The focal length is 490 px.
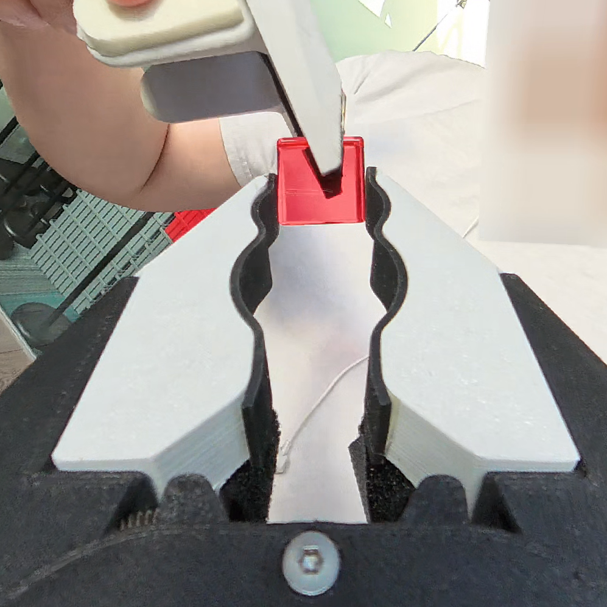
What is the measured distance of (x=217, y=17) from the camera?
114 millimetres

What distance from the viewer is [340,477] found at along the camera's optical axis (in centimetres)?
29.5

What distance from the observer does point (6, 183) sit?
2.457m

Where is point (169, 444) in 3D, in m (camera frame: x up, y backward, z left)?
(-0.017, -0.070, 0.018)

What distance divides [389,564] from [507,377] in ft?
0.111

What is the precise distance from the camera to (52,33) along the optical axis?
0.752 ft

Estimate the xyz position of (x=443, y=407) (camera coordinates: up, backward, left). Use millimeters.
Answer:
(-14, -72, -20)

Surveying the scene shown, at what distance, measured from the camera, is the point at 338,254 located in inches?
13.26

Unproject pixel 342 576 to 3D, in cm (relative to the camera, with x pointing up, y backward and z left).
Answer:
(-2.6, -5.5, -0.4)

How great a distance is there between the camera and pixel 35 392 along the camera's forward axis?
0.078m

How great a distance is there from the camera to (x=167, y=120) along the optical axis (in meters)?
0.163

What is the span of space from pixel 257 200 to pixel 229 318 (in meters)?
0.040

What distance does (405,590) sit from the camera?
0.053 meters

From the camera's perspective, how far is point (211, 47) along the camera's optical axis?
0.120m
